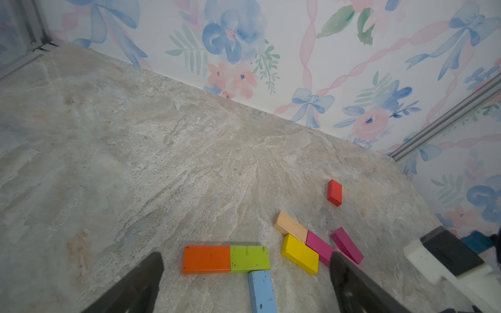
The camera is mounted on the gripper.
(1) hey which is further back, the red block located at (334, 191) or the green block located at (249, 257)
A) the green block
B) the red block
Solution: B
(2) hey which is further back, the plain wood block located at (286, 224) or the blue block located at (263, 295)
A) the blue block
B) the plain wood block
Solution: B
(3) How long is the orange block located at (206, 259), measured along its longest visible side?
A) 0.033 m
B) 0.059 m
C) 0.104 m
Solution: B
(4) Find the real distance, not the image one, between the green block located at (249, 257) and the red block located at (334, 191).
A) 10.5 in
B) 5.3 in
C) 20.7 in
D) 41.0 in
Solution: A
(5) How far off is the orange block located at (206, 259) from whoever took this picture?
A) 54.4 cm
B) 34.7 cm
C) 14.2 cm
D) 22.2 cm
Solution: D
